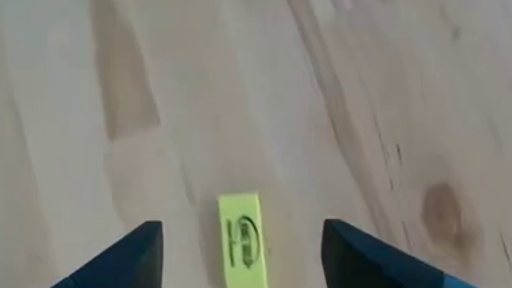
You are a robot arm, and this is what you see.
The gap from the gripper tips to the yellow eraser is around 4.4 inches.
